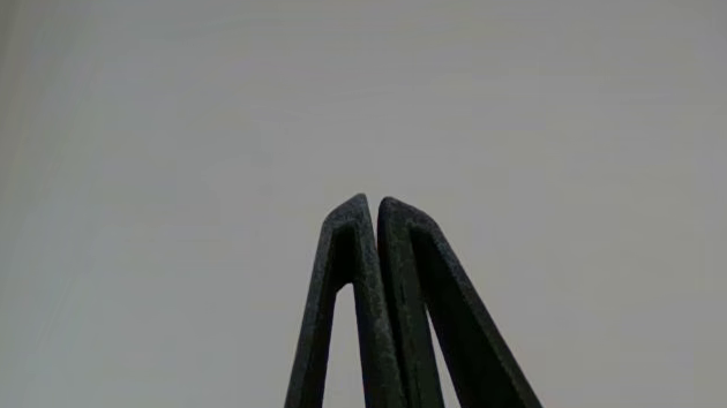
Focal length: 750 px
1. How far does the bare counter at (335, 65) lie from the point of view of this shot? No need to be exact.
14 inches.
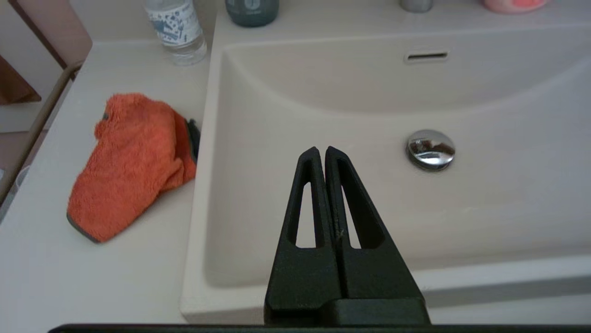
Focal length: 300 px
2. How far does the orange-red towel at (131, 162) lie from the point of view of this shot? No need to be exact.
12 inches.
